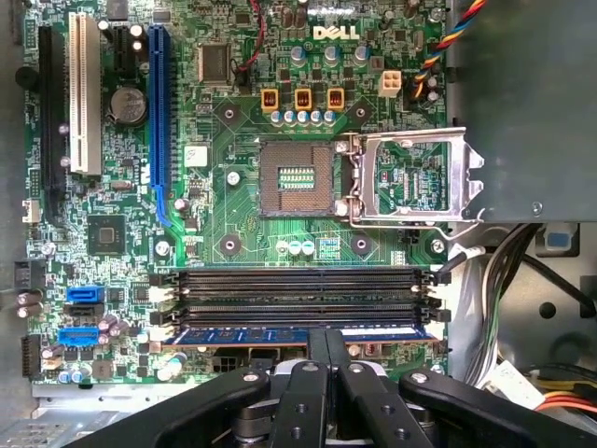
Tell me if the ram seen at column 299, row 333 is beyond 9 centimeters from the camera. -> Yes
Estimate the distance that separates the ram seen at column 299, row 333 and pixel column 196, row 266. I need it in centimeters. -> 7.1 centimeters
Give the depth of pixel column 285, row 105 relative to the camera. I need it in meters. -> 0.212 meters
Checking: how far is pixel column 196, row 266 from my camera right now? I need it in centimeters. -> 21.3 centimeters
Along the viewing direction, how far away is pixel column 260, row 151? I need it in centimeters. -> 21.0 centimeters
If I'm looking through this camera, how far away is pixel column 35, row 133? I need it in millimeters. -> 213 millimeters
